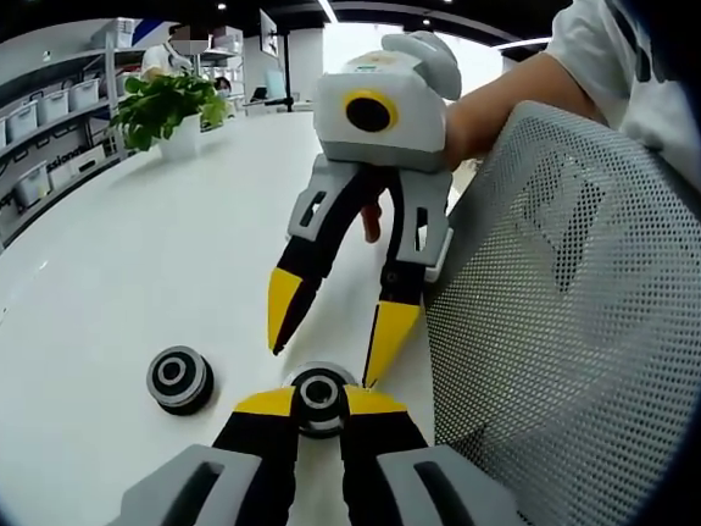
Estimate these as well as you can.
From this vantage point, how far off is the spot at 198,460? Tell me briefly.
Around 43 mm.
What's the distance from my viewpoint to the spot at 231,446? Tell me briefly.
Maybe 57 mm.
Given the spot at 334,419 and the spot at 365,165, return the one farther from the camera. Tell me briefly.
It's the spot at 365,165.
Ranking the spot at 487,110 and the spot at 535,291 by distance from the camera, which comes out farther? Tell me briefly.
The spot at 487,110, by depth.
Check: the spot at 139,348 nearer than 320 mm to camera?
yes
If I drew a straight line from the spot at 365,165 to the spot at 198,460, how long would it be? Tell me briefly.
Estimated: 168 mm.
